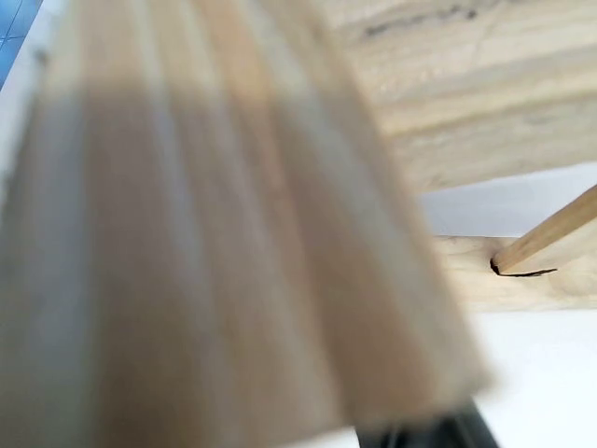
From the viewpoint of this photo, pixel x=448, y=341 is 0.092 meters away.
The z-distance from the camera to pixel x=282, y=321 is 0.095 meters.
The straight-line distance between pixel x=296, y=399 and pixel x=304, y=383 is 0.005 meters.
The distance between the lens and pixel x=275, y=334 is 0.092 meters.
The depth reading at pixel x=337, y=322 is 0.093 meters.
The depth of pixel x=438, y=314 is 0.097 meters.
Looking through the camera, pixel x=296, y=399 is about 0.081 meters away.
